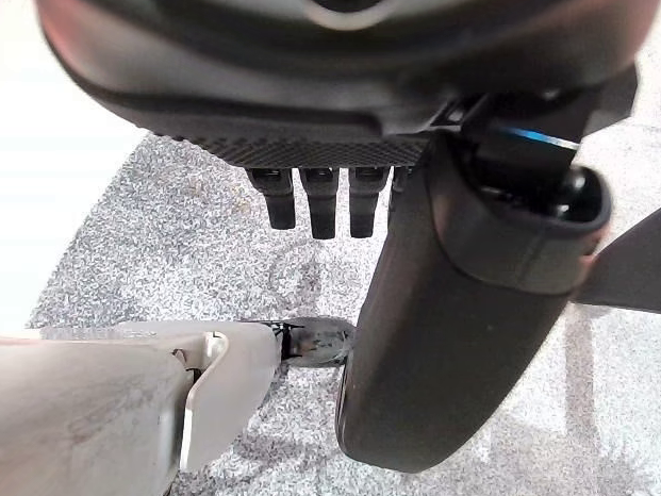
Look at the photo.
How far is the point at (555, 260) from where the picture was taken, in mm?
45 millimeters or so.
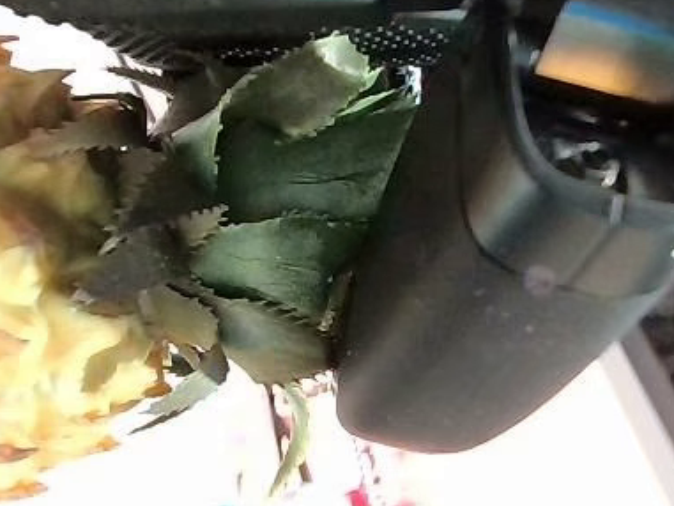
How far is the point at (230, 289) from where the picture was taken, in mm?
88 millimeters or so.
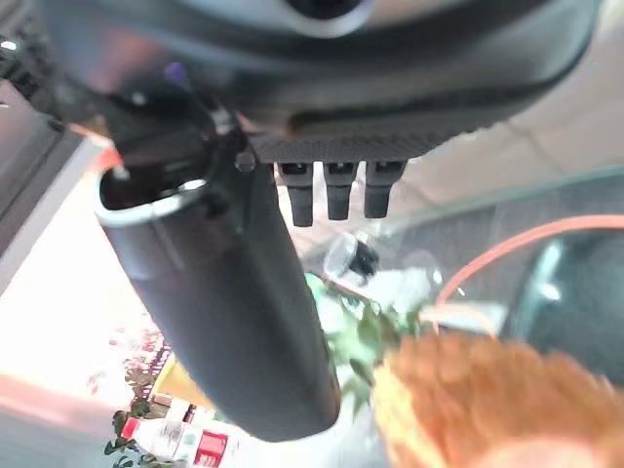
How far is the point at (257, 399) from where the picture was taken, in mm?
77 millimeters or so.
